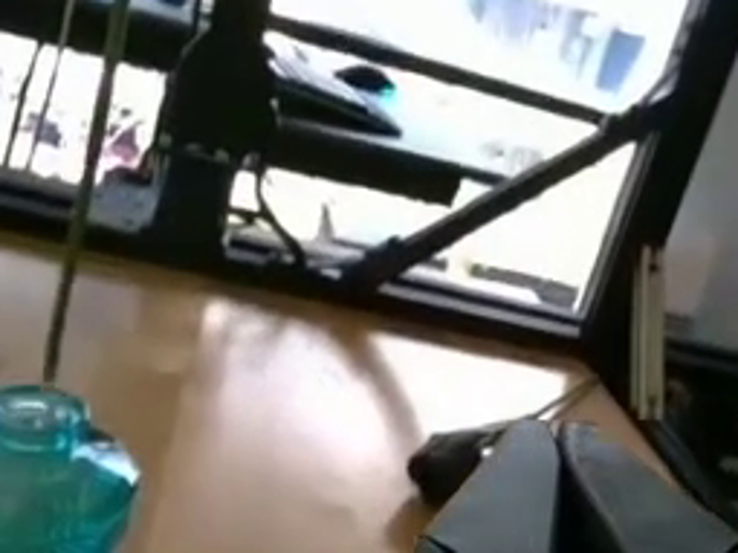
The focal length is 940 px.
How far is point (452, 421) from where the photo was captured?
654 millimetres

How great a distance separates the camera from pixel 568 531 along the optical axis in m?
0.084

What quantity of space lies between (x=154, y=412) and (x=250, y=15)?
0.974 feet

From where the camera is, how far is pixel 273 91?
71.5 centimetres

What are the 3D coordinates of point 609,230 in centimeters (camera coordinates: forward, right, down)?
(86.9, 22.9, -4.3)

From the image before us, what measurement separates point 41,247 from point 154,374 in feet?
0.694

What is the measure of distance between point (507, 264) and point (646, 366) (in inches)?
7.66

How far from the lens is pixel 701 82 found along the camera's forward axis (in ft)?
2.580

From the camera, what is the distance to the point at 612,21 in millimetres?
3121

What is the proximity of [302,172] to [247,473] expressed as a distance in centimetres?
81.0

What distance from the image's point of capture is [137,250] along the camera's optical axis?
779 mm

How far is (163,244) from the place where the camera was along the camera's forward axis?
77.8 cm

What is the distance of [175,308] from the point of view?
0.713 m

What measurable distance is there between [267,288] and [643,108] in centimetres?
35.7

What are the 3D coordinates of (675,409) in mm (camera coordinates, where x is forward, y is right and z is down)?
(899, 306, 132)

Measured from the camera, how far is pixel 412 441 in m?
0.607

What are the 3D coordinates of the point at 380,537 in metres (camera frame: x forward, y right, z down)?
(0.494, 0.008, 0.138)
